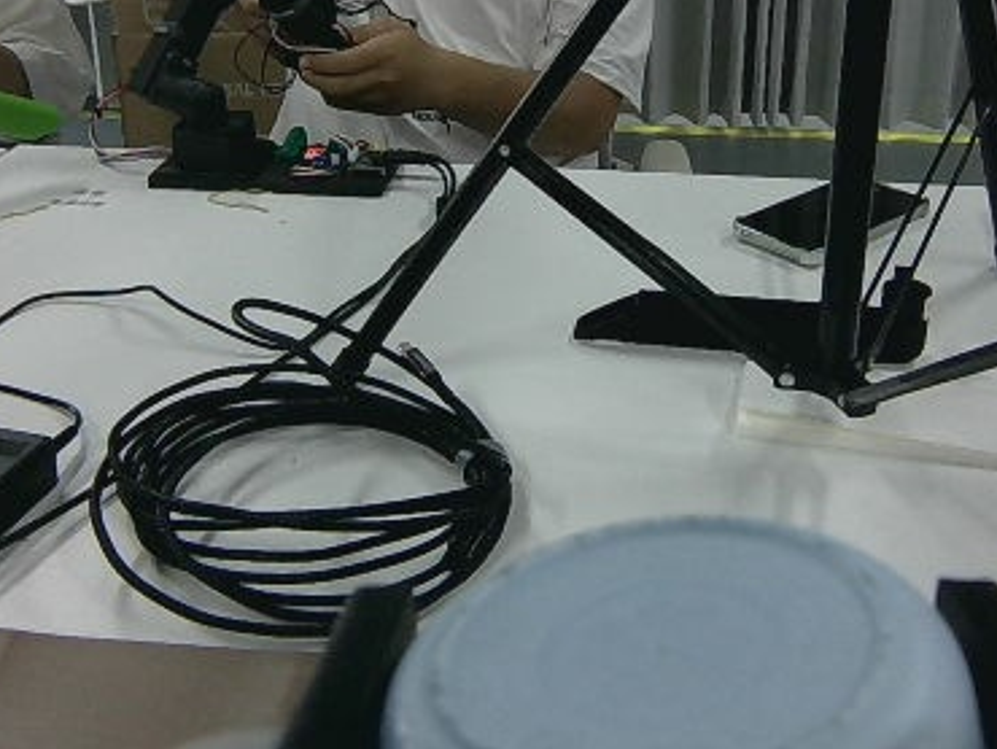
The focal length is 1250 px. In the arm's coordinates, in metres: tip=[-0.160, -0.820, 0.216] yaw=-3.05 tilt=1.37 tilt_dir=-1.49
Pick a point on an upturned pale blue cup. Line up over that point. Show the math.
Upturned pale blue cup: at (680, 666)
Where the gripper would land: (671, 642)
Offset right in the picture: about -0.003 m
Offset up in the picture: about -0.033 m
Picture right, in the arm's axes = (cos(yaw), sin(yaw)) = (cos(-3.05), sin(-3.05)) = (-0.996, -0.091)
Picture up, in the arm's axes = (-sin(yaw), cos(yaw)) = (0.091, -0.996)
Move = offset right * picture right + offset up * picture up = -0.003 * (-0.996, -0.091) + (-0.033) * (0.091, -0.996) = (0.000, 0.033) m
New position = tip + move = (-0.160, -0.820) + (0.000, 0.033) = (-0.160, -0.787) m
Distance to move = sqrt(0.000^2 + 0.033^2) = 0.033 m
Already lined up (within 0.02 m)? 0.033 >= 0.02, so no
